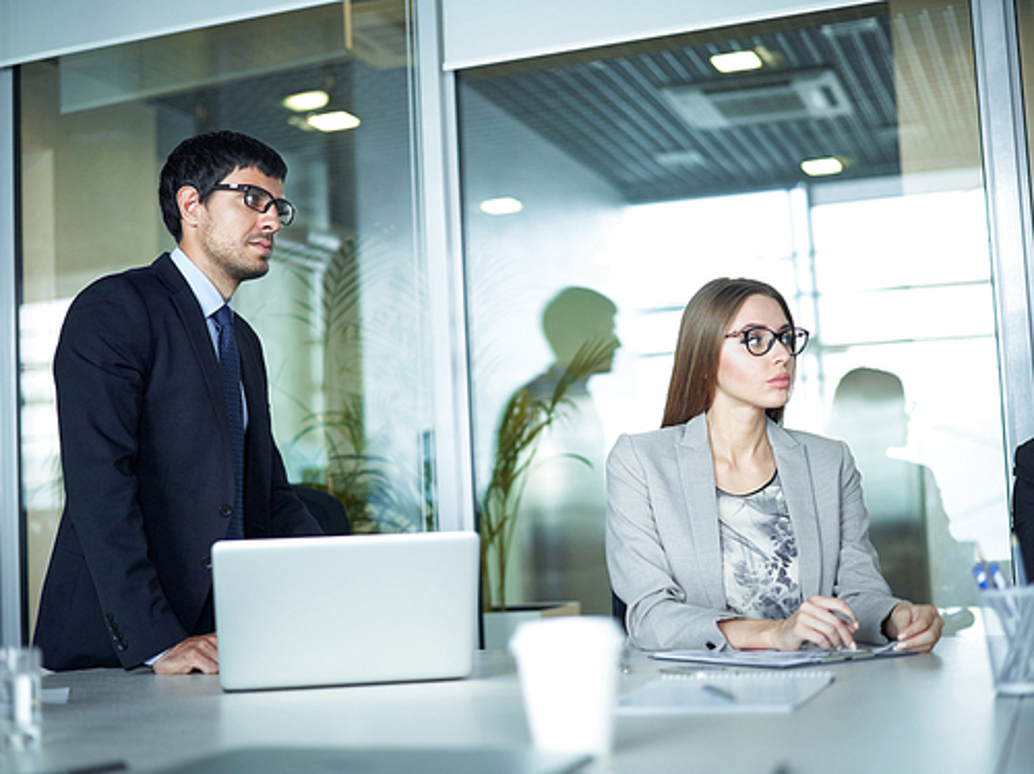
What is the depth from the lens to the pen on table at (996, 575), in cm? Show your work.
Opposite edges: (992, 561), (1001, 590)
Actual size across the line of sight: about 4.1 cm
Size in the image = sqrt((1001 - 992)^2 + (590 - 561)^2) = 30 px
Focal length: about 1150 px
Depth = focal length * actual size / size in the image = 1150 * 4.1 / 30 = 157.2 cm
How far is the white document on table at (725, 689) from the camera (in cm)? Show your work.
Opposite edges: (624, 694), (822, 691)
Actual size across the line of sight: about 25.7 cm
Size in the image = sqrt((822 - 624)^2 + (694 - 691)^2) = 198 px
Depth = focal length * actual size / size in the image = 1150 * 25.7 / 198 = 149.3 cm
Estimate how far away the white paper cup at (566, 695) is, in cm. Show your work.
Opposite edges: (566, 617), (566, 753)
Actual size across the line of sight: about 13.8 cm
Size in the image = 753 - 617 = 136 px
Depth = focal length * actual size / size in the image = 1150 * 13.8 / 136 = 116.7 cm
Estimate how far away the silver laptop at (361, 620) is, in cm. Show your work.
Opposite edges: (215, 617), (477, 605)
Actual size across the line of sight: about 39.2 cm
Size in the image = sqrt((477 - 215)^2 + (617 - 605)^2) = 262 px
Depth = focal length * actual size / size in the image = 1150 * 39.2 / 262 = 172.1 cm
